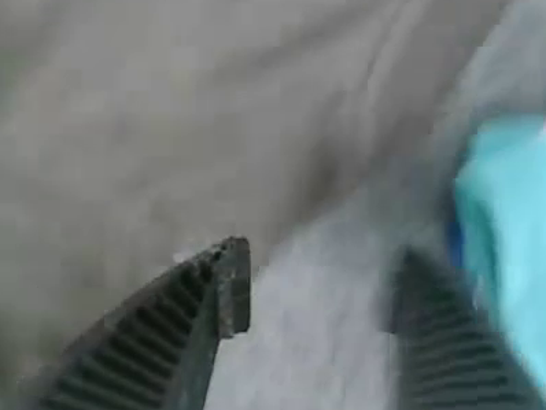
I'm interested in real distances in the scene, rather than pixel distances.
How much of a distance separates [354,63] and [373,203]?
47mm

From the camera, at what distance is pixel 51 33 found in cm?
17.2

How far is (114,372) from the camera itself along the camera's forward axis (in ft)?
0.313

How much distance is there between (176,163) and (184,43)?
3.6cm

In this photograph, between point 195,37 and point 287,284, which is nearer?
point 195,37

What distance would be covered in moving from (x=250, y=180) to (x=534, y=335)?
93mm

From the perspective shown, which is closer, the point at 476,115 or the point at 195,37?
the point at 195,37

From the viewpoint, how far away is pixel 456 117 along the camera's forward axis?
0.203 m

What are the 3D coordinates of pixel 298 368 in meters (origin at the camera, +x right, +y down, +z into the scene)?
(0.009, 0.056, 0.216)

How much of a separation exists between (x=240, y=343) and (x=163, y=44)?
100mm

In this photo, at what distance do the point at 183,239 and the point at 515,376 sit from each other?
12.3 centimetres

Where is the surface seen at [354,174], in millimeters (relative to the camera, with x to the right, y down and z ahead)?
(27, -10, 202)

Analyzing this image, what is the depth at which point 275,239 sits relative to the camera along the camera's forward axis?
0.663 feet

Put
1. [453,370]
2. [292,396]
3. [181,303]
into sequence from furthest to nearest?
[292,396] → [181,303] → [453,370]

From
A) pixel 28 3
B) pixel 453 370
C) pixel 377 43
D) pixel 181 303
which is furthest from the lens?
pixel 377 43

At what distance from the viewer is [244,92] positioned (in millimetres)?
187

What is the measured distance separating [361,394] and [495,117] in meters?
0.108

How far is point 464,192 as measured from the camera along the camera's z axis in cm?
17.0

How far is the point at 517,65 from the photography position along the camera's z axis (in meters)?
0.201

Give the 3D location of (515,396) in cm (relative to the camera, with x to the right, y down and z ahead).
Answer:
(3.4, 2.7, 8.8)

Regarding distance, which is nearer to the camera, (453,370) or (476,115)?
(453,370)

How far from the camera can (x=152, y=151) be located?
0.613 feet

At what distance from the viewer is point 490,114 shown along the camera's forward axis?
0.204 metres
